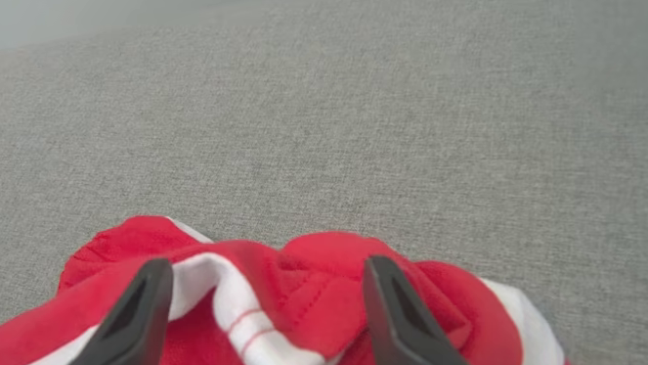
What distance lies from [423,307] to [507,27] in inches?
7.88

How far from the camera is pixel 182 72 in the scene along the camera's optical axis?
320 mm

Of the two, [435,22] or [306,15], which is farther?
[306,15]

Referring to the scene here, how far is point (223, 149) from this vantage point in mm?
258

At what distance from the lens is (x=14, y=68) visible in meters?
0.439

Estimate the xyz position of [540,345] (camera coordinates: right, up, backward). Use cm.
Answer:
(6.2, -4.7, -14.3)

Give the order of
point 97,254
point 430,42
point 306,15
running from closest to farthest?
point 97,254
point 430,42
point 306,15

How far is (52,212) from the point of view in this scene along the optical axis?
0.276m

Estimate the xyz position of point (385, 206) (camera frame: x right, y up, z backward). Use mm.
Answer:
(25, -11, -206)

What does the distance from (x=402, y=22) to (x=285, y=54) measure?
2.65 inches

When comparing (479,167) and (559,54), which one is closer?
(479,167)

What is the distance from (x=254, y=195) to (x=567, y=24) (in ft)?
0.534

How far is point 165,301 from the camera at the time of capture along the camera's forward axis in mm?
93

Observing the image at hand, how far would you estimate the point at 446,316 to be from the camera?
0.125 meters

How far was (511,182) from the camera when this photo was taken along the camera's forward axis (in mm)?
196

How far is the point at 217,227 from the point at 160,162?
6.8 centimetres

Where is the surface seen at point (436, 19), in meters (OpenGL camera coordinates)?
(0.058, 0.085, -0.273)

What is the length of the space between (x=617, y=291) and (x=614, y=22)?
130 mm

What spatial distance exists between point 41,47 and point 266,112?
12.67 inches

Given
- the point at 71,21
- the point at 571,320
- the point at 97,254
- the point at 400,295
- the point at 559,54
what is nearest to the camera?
the point at 400,295

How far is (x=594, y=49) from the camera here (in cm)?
22.6

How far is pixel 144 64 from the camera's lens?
34.7 centimetres
